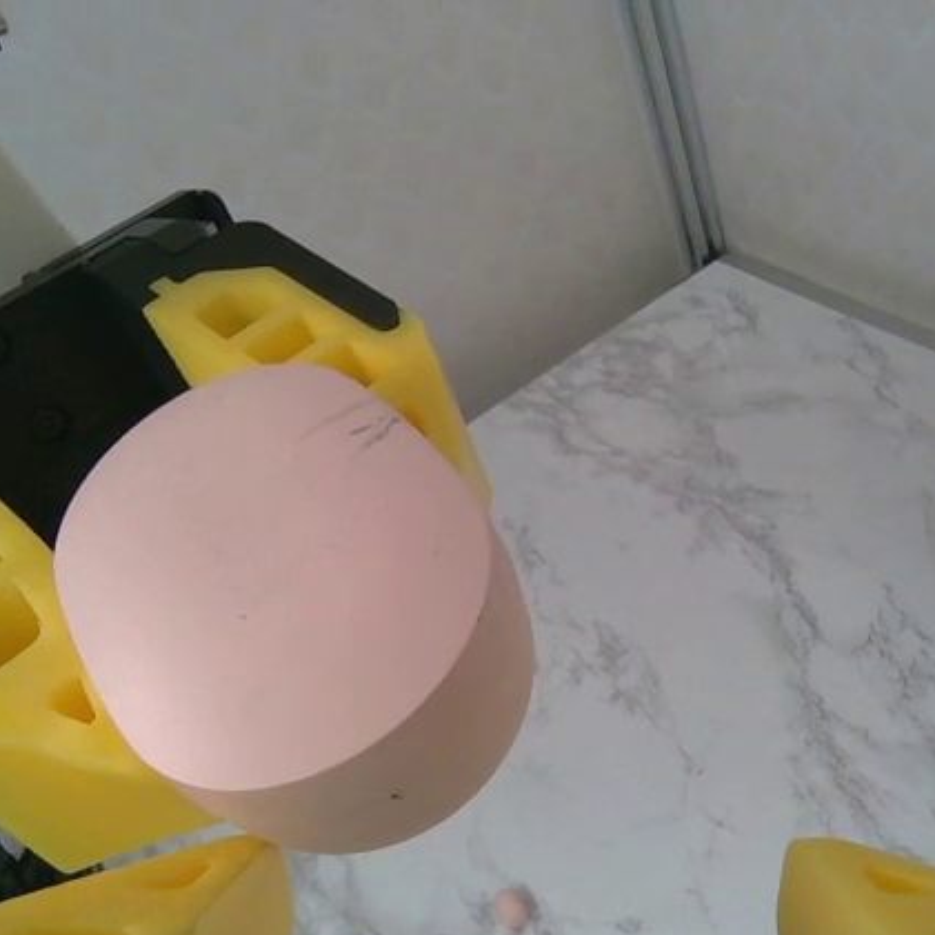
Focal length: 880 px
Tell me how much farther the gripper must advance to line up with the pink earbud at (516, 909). 26.8cm.
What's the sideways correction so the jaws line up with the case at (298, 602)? Left 2.2cm.
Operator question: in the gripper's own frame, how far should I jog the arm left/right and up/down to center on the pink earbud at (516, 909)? Left 1.1cm / down 31.3cm.
